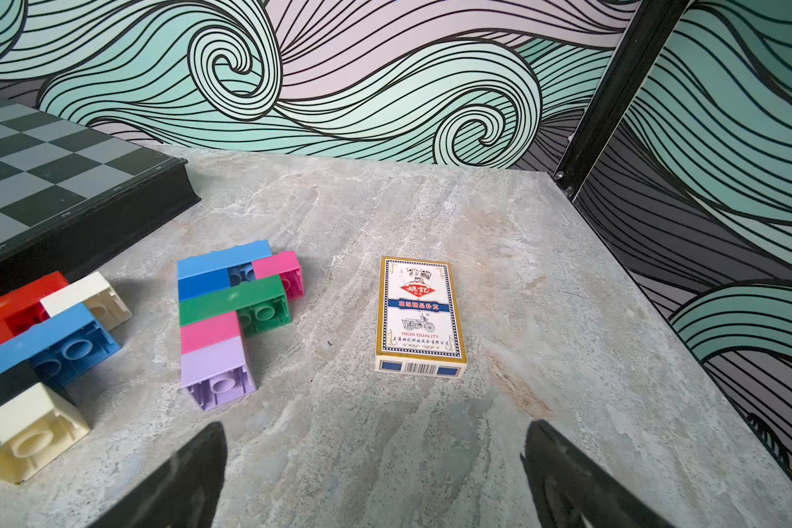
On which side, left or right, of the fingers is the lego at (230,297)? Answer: Going by the photo, left.
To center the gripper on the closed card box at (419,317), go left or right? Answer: Right, as far as I can tell.
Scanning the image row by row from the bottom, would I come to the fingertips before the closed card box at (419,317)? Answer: Yes.
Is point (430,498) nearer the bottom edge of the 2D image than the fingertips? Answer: Yes.
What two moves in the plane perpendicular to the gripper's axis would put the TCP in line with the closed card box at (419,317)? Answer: Shift 3.2 centimetres right and 3.5 centimetres down.
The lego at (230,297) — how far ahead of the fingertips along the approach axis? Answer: 10.1 centimetres from the fingertips.
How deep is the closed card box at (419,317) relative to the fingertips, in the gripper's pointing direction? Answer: 10.8 centimetres more.
